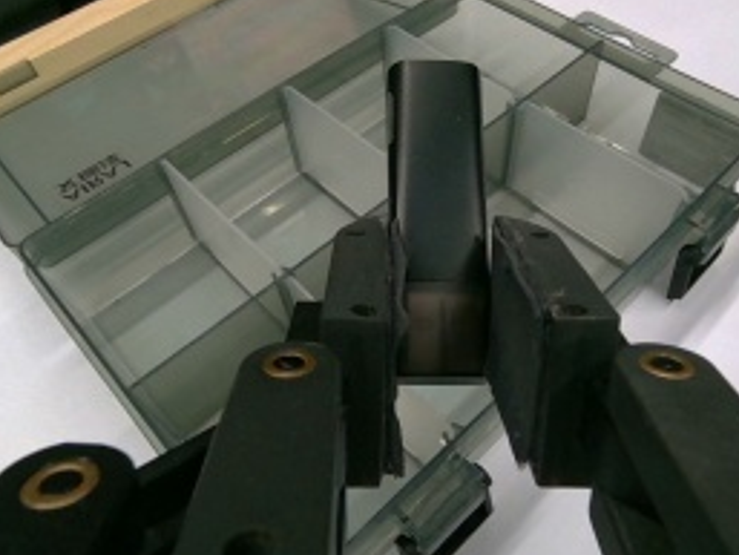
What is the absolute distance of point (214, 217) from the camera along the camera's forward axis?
187 millimetres

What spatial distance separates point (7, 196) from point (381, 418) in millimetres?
220

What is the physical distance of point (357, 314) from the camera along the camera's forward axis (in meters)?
0.08

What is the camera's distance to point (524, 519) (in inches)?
6.55

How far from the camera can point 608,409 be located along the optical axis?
74 millimetres

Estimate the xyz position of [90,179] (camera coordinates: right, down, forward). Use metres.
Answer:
(-0.102, -0.036, 0.233)

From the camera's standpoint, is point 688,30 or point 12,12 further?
point 12,12

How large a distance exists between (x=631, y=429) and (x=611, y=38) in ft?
0.63

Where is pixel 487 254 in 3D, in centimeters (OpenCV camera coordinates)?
(1.9, -0.4, 10.1)

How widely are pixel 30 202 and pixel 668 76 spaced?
0.772 ft

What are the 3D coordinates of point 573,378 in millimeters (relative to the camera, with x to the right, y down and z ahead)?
(26, 13, 77)

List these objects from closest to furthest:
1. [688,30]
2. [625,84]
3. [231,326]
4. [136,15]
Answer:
[231,326]
[625,84]
[688,30]
[136,15]

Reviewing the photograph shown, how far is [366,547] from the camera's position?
0.427ft

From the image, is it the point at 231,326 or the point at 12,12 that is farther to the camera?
the point at 12,12

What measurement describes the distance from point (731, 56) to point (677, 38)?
0.03 meters

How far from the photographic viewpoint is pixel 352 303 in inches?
3.14

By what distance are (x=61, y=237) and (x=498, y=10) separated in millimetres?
181

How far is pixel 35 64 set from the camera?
0.949 feet

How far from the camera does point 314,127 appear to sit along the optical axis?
8.40 inches

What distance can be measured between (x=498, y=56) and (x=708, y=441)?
0.23m

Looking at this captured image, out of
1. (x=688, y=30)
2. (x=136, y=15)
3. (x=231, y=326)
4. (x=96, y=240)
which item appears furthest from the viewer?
(x=136, y=15)

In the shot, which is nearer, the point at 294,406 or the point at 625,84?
the point at 294,406

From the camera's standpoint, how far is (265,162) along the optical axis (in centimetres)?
23.3
